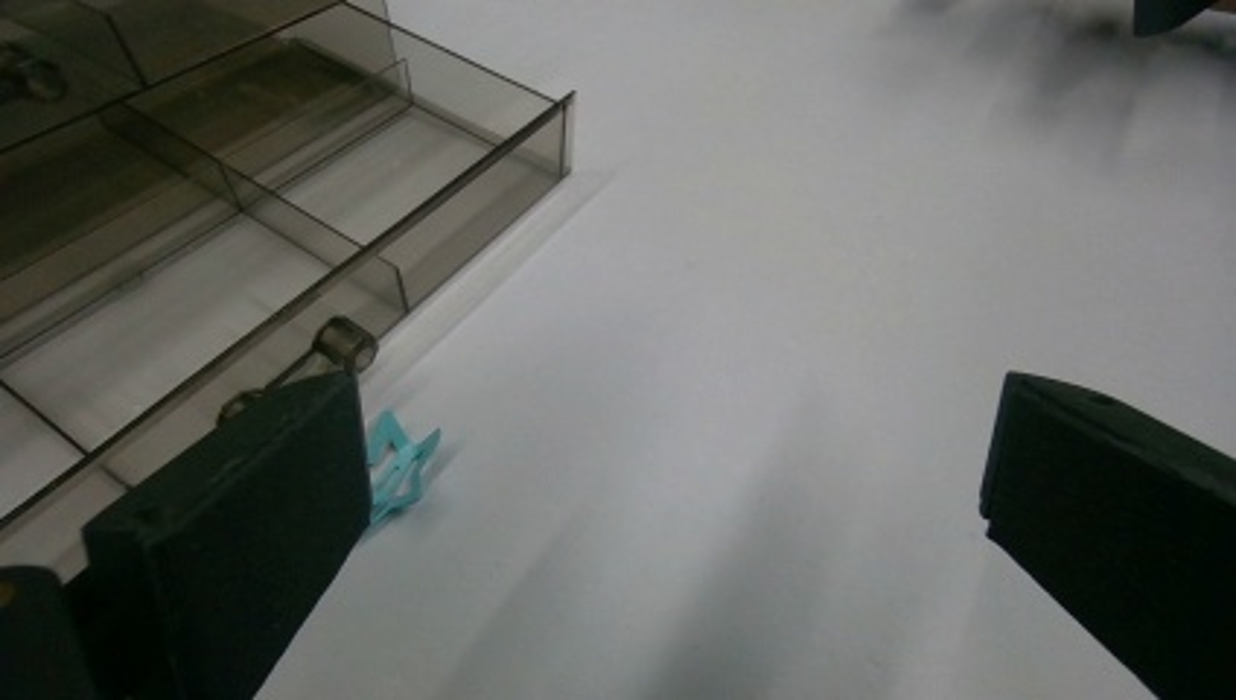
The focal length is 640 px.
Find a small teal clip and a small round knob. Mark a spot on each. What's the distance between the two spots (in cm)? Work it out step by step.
Small teal clip: pixel (397, 465), depth ≈ 14.6 cm
Small round knob: pixel (348, 345), depth ≈ 14.2 cm
Gap across the image ≈ 2.9 cm
Depth gap = 14.6 - 14.2 = 0.4 cm
Total distance = sqrt(gap across the image^2 + depth gap^2) = sqrt(2.9^2 + 0.4^2) = 2.9 cm
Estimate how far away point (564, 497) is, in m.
0.146
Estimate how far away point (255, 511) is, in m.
0.063
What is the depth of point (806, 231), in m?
0.208
